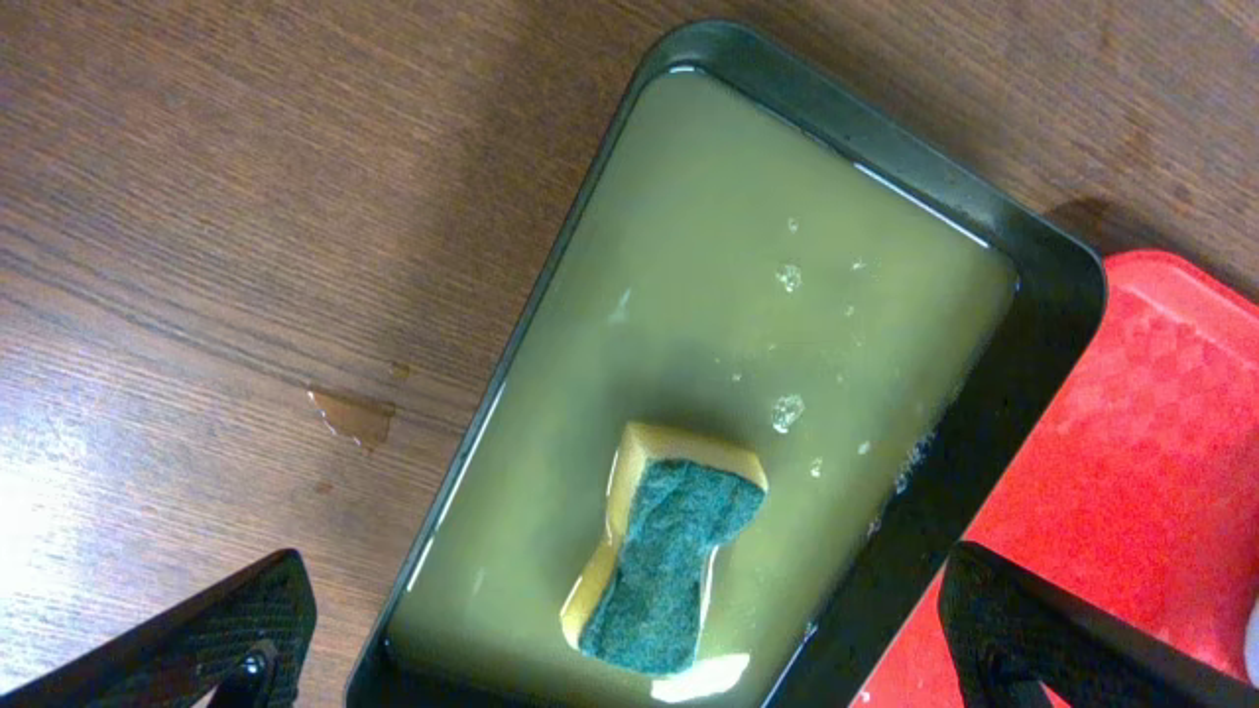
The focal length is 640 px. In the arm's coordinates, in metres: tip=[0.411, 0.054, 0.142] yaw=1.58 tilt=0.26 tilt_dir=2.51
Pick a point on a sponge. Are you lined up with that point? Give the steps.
Sponge: at (689, 484)
Where the gripper would land: (567, 346)
Offset right in the picture ≈ 0.043 m
Offset up in the picture ≈ -0.046 m
Picture right, in the arm's axes = (cos(yaw), sin(yaw)) = (cos(1.58), sin(1.58)) = (-0.009, 1.000)
Picture up, in the arm's axes = (-sin(yaw), cos(yaw)) = (-1.000, -0.009)
Move = offset right · picture right + offset up · picture up = 0.043 · (-0.009, 1.000) + (-0.046) · (-1.000, -0.009) = (0.046, 0.043) m
New position = tip + move = (0.411, 0.054) + (0.046, 0.043) = (0.457, 0.097) m
Length of the move = √(0.046² + 0.043²) = 0.063 m
Lined up (within 0.02 m)? 0.063 ≥ 0.02, so no
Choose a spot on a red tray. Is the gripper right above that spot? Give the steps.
Red tray: at (1122, 510)
Where the gripper would land: (567, 346)
Offset right in the picture ≈ 0.266 m
Offset up in the picture ≈ -0.089 m
Picture right, in the arm's axes = (cos(yaw), sin(yaw)) = (cos(1.58), sin(1.58)) = (-0.009, 1.000)
Picture up, in the arm's axes = (-sin(yaw), cos(yaw)) = (-1.000, -0.009)
Move = offset right · picture right + offset up · picture up = 0.266 · (-0.009, 1.000) + (-0.089) · (-1.000, -0.009) = (0.087, 0.267) m
New position = tip + move = (0.411, 0.054) + (0.087, 0.267) = (0.498, 0.321) m
Length of the move = √(0.087² + 0.267²) = 0.281 m
Lined up (within 0.02 m)? 0.281 ≥ 0.02, so no
